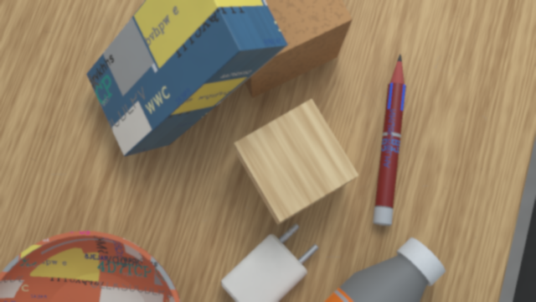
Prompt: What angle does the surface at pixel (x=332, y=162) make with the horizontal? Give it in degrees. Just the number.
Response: 0

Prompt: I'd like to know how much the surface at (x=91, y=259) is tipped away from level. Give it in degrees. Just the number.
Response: 37

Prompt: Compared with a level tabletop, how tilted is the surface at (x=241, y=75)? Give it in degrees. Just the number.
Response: 90

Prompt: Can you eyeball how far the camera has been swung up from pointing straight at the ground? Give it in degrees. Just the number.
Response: 9

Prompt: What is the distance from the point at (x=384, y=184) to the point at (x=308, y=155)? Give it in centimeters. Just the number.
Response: 7.1

